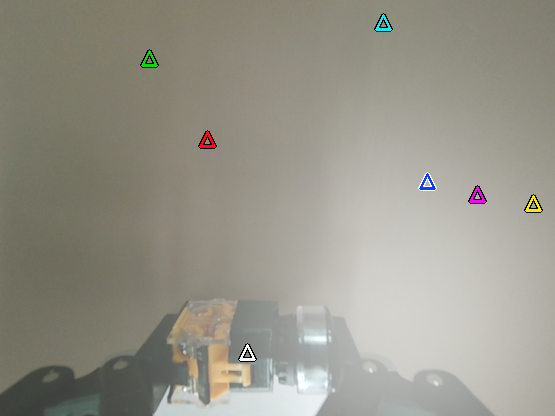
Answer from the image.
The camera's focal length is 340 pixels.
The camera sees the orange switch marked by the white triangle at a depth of 12.5cm.
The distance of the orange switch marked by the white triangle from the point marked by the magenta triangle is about 17.2cm.
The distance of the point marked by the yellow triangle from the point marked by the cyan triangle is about 14.8cm.
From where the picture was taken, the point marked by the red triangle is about 22.6cm away.
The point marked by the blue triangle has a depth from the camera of 21.2cm.
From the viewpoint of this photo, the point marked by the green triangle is 22.8cm away.
